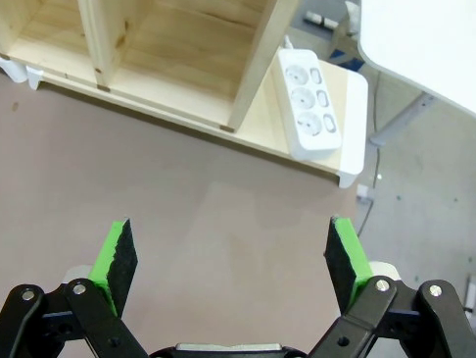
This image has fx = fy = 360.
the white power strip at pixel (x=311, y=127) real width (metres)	0.080
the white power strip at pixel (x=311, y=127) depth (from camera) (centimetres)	49.7
